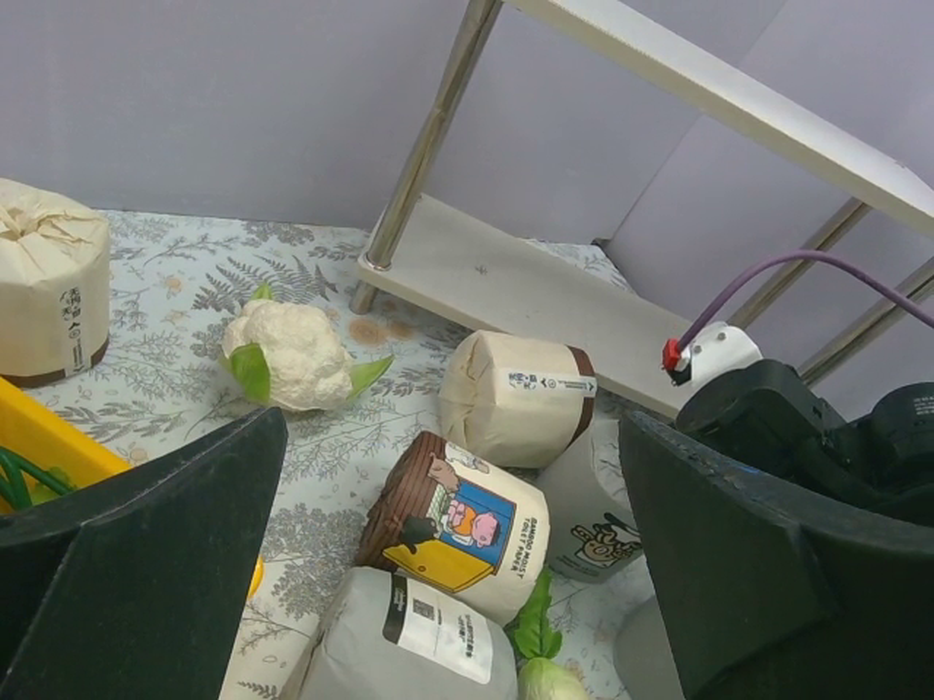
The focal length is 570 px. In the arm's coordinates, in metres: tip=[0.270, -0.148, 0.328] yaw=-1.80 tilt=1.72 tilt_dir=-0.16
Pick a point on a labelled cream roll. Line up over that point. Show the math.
Labelled cream roll: pixel (517, 394)
Spot straight below the gripper: below the picture
Gap right in the picture ≈ 0.143 m
Gap up in the picture ≈ 0.246 m
Picture right, in the arm's axes = (cos(yaw), sin(yaw)) = (cos(-1.80), sin(-1.80)) = (-0.227, -0.974)
Picture up, in the arm's axes = (-sin(yaw), cos(yaw)) = (0.974, -0.227)
Move = gap right * picture right + gap up * picture up = 0.143 * (-0.227, -0.974) + 0.246 * (0.974, -0.227) = (0.207, -0.195) m
New position = tip + move = (0.270, -0.148) + (0.207, -0.195) = (0.477, -0.343) m
Length of the move = sqrt(0.207^2 + (-0.195)^2) = 0.284 m
Lined up to begin with (within 0.02 m)? 0.284 >= 0.02, so no
